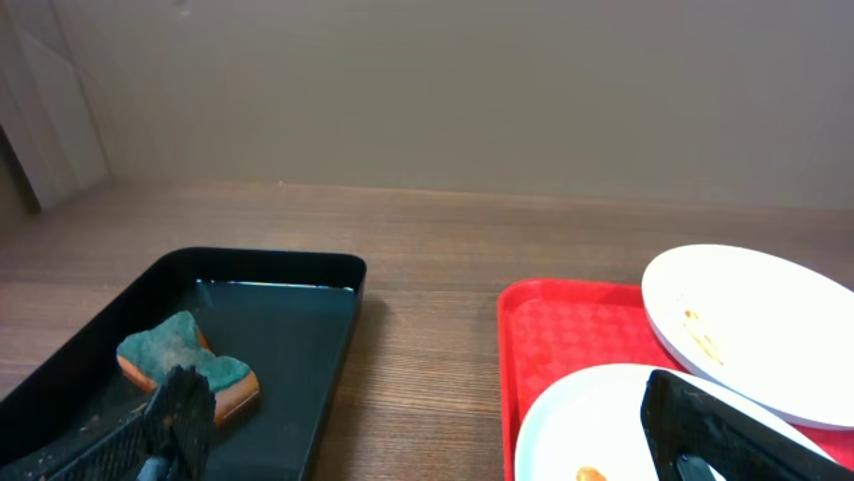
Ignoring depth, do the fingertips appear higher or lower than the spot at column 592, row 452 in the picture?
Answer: higher
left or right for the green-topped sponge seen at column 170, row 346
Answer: left
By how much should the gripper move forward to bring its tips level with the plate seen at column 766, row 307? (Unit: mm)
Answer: 241
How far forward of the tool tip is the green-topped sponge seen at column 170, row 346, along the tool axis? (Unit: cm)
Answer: 16
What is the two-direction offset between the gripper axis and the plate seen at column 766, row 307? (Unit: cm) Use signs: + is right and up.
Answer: [30, -14]
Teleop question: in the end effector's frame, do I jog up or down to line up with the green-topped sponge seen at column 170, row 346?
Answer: down
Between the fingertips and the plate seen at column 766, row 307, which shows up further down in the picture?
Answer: the fingertips
